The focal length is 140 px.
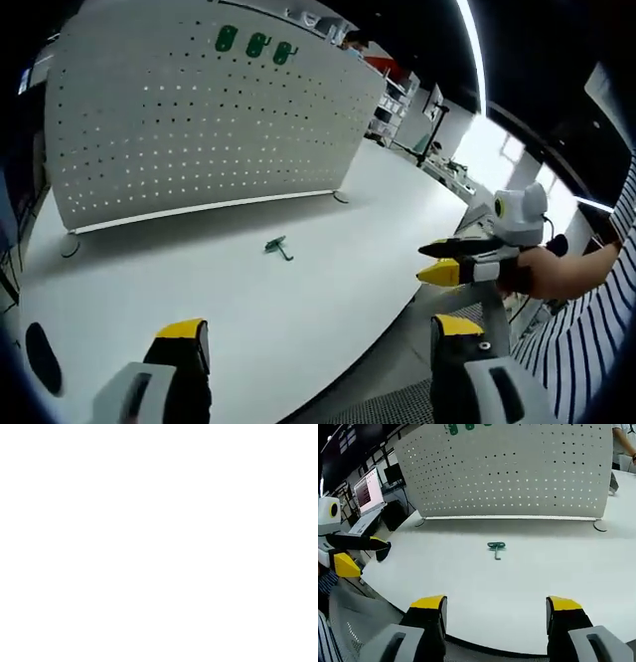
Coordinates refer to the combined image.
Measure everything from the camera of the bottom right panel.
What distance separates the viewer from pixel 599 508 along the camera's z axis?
28.2 centimetres

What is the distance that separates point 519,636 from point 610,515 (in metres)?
0.469

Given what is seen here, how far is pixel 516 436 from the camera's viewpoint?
0.839 ft

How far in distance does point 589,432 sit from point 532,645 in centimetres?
45.7

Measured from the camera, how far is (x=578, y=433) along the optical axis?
182mm

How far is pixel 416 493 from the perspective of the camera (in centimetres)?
52.0

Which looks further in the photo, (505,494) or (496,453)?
(505,494)

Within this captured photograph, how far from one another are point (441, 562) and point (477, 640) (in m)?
0.226

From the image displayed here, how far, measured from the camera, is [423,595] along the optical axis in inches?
11.94

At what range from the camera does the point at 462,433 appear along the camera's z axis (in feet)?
0.965

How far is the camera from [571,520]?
34.6cm

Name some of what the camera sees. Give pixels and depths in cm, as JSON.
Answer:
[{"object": "upright pegboard", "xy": [539, 462], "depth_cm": 28.2}, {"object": "worktop", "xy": [592, 568], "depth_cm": 22.1}, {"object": "green hook", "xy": [496, 548], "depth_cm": 34.6}]

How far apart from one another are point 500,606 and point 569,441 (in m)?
0.396

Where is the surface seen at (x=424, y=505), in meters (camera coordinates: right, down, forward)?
(-0.226, -0.155, 0.547)

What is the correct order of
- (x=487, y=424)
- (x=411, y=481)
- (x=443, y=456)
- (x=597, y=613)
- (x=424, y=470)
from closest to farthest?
(x=597, y=613) → (x=487, y=424) → (x=443, y=456) → (x=424, y=470) → (x=411, y=481)

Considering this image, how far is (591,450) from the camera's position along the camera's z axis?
19.3 cm

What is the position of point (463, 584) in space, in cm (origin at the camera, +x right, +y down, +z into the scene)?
(-3.1, 9.2, 30.1)

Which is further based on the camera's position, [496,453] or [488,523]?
[488,523]
